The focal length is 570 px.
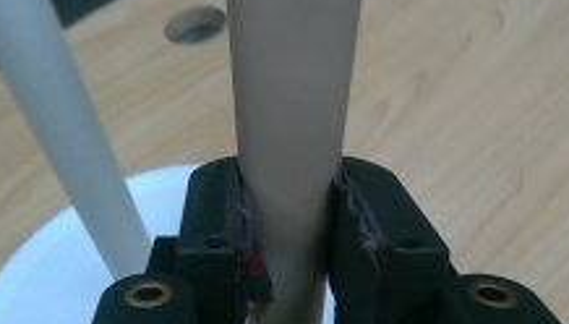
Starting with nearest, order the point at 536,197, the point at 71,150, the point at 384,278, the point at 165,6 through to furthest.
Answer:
the point at 384,278 < the point at 71,150 < the point at 536,197 < the point at 165,6

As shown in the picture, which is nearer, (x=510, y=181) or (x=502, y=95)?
(x=510, y=181)

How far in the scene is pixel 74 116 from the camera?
15.3 cm

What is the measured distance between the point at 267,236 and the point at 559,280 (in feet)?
0.737

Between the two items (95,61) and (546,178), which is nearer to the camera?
(546,178)

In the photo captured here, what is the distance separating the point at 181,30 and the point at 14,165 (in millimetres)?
162

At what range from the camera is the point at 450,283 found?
0.077 m

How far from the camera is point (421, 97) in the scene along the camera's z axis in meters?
0.362

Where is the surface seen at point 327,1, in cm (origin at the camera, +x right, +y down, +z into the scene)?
(0.5, -2.0, 7.3)

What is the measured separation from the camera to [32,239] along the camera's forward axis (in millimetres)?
301

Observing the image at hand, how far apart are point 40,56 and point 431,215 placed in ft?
0.728

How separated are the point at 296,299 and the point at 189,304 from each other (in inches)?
1.56

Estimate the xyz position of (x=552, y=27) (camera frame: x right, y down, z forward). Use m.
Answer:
(0.176, -0.088, 0.395)

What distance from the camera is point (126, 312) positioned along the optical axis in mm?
66

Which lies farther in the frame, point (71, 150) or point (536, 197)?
point (536, 197)

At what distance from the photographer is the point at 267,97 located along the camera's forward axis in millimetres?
81

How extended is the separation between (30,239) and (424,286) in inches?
10.86

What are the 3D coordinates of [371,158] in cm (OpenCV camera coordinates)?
(5.0, -0.2, 33.4)

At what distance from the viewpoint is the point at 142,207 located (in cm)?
31.0

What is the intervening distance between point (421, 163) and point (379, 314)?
0.845 ft

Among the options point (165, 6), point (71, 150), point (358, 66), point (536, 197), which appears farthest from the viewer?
point (165, 6)

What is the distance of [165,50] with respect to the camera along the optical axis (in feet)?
1.380

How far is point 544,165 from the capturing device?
12.55 inches
